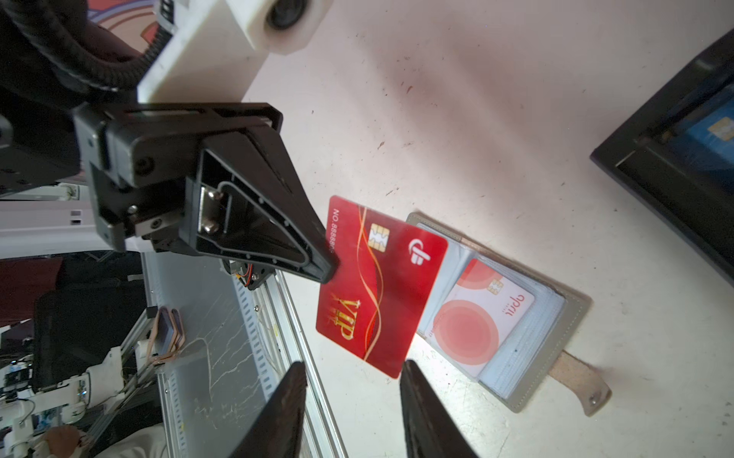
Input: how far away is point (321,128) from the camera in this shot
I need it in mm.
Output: 370 millimeters
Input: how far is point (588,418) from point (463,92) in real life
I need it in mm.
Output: 274 millimeters
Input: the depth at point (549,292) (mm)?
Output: 201 millimeters
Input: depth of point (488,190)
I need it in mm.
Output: 236 millimeters
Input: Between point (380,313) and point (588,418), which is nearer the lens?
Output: point (380,313)
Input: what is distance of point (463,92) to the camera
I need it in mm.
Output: 254 millimeters
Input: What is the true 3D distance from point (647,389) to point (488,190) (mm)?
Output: 166 millimeters
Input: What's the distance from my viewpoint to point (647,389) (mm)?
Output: 173 millimeters
